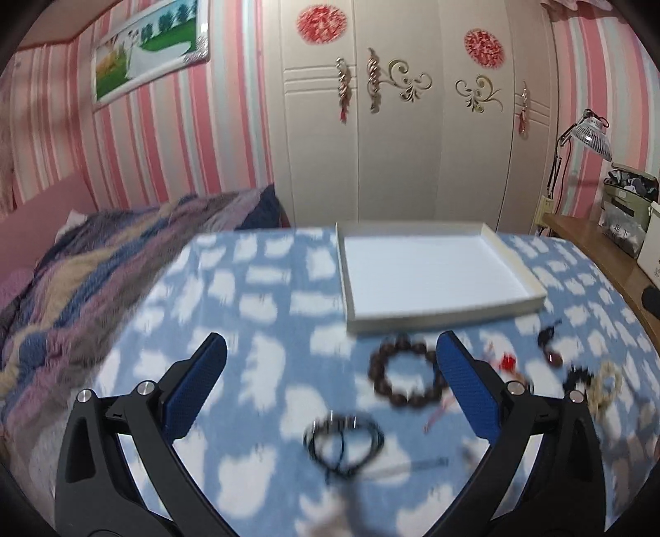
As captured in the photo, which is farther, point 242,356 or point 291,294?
point 291,294

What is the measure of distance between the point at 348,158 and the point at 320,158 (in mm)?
124

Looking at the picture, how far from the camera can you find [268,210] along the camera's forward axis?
1140 millimetres

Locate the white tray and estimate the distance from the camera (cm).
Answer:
(433,273), 40.0 cm

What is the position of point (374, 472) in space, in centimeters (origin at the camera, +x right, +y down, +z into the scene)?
(4.0, 18.6, 16.9)

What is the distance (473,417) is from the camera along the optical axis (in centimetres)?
6.8

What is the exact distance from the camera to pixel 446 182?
1.114 meters

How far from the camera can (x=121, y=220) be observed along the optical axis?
4.287 ft

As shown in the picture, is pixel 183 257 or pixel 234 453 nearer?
pixel 234 453

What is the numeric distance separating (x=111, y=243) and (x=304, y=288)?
1.285m

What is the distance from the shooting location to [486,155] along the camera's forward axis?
100.2 cm

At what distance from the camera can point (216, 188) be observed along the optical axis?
1.759 m

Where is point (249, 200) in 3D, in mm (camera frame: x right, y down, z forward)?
(-433, -344, 1310)

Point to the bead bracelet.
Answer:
[406, 378]

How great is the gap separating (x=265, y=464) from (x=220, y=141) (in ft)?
6.186

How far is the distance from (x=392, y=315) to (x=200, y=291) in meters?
0.296

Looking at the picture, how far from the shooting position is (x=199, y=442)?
184 mm

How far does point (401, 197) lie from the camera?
3.842 ft
